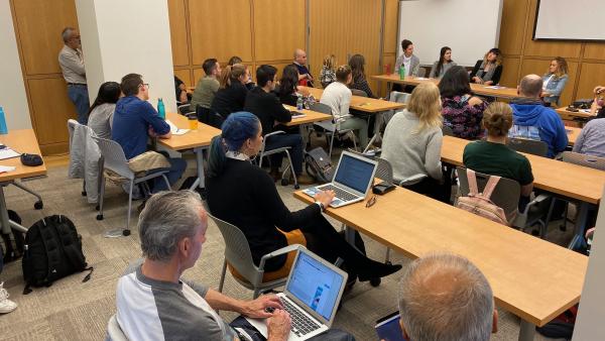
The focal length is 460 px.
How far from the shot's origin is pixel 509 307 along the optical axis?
5.48 feet

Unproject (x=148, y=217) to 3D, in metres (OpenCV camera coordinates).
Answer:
(-0.50, 0.15, 1.49)

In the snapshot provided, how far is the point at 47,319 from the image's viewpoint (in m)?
2.84

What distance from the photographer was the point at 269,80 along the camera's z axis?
16.1 ft

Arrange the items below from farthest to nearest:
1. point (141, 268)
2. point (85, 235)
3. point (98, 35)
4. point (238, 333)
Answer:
point (98, 35), point (85, 235), point (238, 333), point (141, 268)

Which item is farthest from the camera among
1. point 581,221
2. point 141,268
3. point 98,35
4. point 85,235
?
point 98,35

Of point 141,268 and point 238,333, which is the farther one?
point 238,333

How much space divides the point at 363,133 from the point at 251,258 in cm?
411

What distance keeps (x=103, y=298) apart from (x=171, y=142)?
1558 millimetres

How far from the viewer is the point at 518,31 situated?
8.51 m

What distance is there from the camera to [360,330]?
8.93 ft

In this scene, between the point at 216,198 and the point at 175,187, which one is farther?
the point at 175,187

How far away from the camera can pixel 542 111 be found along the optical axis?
3848 mm

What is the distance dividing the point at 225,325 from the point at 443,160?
97.6 inches

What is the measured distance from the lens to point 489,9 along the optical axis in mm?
8414

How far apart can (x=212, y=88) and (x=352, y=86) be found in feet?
7.20

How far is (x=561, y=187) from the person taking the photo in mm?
2959

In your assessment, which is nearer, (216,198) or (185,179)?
(216,198)

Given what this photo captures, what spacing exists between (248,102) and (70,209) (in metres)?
2.08

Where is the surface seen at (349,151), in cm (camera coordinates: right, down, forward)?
(29, -12, 285)

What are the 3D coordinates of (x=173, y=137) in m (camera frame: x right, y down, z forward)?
(-1.22, -0.31, 4.34)

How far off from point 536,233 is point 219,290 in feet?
9.02

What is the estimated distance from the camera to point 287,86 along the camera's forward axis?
19.2 ft
